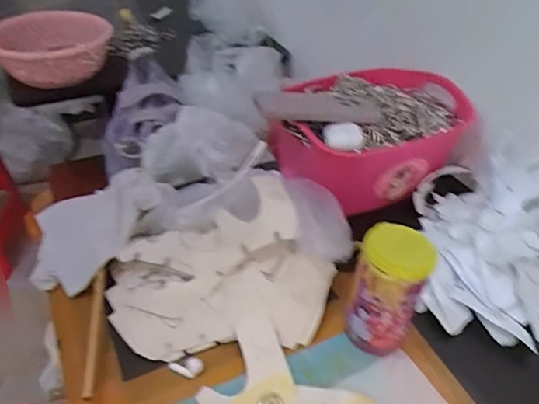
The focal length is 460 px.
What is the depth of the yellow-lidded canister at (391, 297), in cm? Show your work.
Edges: (410, 227), (356, 347)
Actual span ≈ 13.0 cm
Span in pixels = sqrt((410 - 356)^2 + (347 - 227)^2) = 132 px
Distance from the camera = focal length * actual span / span in pixels = 460 * 13.0 / 132 = 45.3 cm
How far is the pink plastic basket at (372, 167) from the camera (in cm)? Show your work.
Edges: (268, 128), (468, 128)
Actual span ≈ 29.4 cm
Span in pixels = 468 - 268 = 200 px
Distance from the camera = focal length * actual span / span in pixels = 460 * 29.4 / 200 = 67.6 cm
